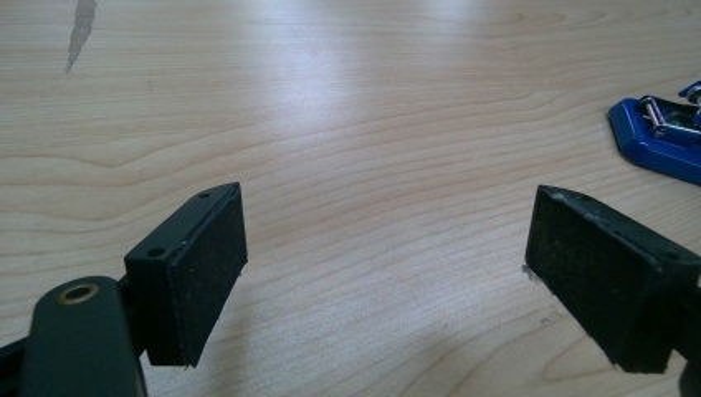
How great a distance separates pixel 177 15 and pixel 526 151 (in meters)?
0.209

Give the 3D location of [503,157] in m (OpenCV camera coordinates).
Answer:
(0.074, -0.020, 0.173)

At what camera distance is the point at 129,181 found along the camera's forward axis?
0.134 metres

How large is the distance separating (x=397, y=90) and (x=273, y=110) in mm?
69

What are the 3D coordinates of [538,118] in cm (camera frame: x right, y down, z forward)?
(10.4, -4.5, 19.8)

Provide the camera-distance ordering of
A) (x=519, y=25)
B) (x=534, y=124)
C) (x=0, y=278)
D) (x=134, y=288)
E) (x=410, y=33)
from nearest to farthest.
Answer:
(x=134, y=288) → (x=0, y=278) → (x=534, y=124) → (x=410, y=33) → (x=519, y=25)

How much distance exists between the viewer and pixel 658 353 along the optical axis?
6.5cm

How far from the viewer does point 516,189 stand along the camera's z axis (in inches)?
6.33

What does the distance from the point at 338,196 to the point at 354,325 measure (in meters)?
0.052

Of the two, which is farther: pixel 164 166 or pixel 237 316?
pixel 164 166

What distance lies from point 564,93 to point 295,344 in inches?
8.46

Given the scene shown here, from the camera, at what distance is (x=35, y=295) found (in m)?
0.104

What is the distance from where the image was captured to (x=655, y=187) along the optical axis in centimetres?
17.5

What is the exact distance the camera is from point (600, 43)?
0.272 m

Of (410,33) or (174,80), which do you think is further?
(410,33)

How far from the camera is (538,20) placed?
11.06 inches

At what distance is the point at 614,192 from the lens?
0.169 m
